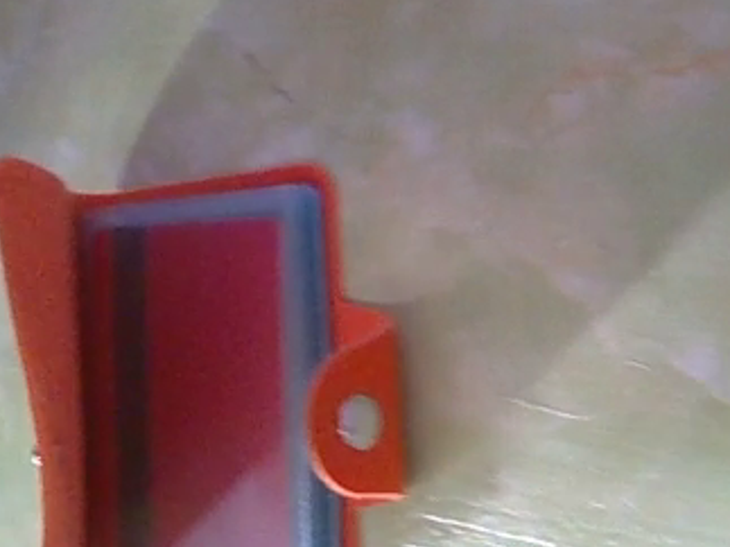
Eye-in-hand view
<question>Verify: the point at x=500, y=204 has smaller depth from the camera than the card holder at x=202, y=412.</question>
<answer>yep</answer>
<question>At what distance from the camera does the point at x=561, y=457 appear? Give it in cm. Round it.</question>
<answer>16cm</answer>
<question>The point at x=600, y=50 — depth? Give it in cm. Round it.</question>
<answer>15cm</answer>
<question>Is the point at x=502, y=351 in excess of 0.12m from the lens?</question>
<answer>yep</answer>
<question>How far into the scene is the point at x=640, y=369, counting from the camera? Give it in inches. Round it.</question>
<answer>6in</answer>
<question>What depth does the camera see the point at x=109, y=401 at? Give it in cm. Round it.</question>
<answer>22cm</answer>
